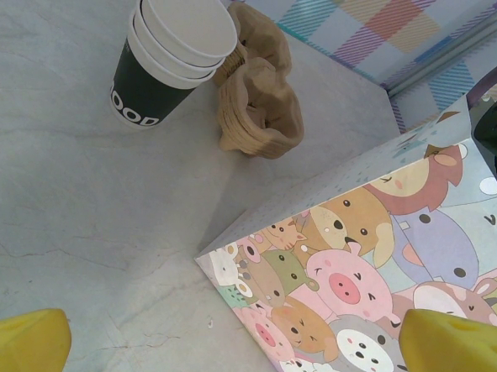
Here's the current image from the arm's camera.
What's the camera depth reading for the apparent white cup located at [195, 29] (cm)? Answer: 27.1 centimetres
Where do I need to move, side to side and up and down, to be pointing at the apparent white cup located at [195, 29] (cm)? Answer: left 3.1 centimetres, then up 8.2 centimetres
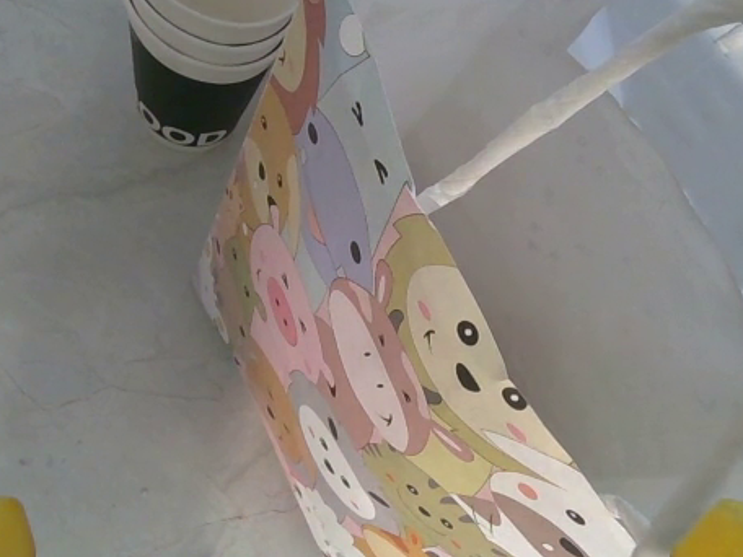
What's the camera depth reading for the bag located at [439, 492] (cm)? Answer: 18.6 centimetres
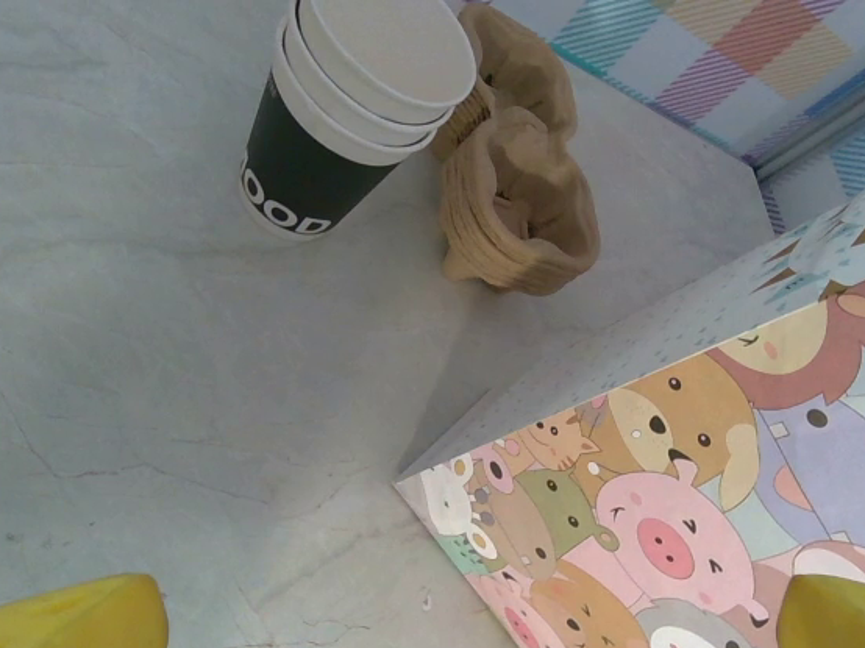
What's the camera depth reading for the apparent white cup located at [398, 55] (cm)? Answer: 27.1 centimetres
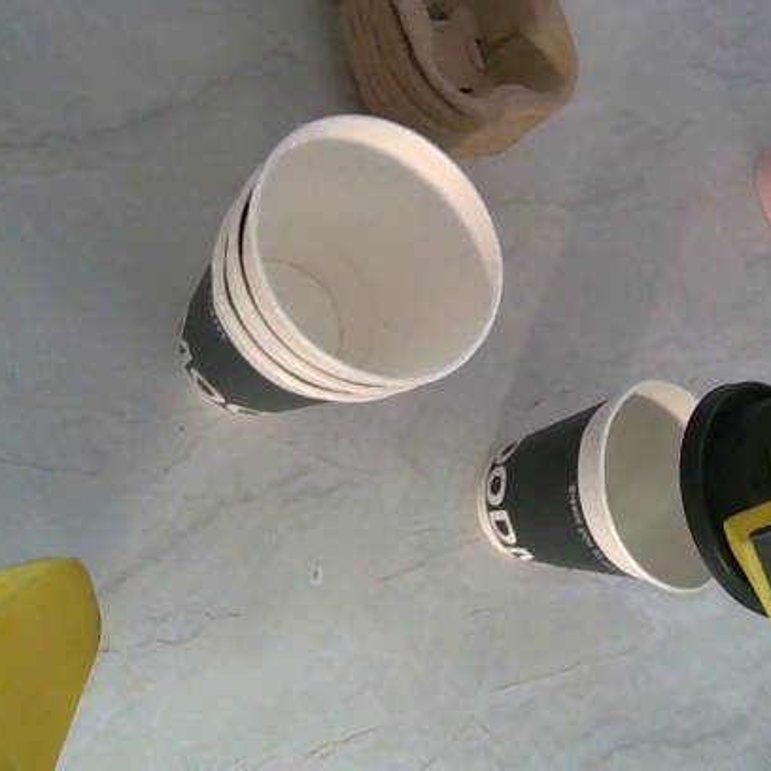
What's the camera depth reading for the top cup located at [371, 246] (cm)? Answer: 29.4 centimetres
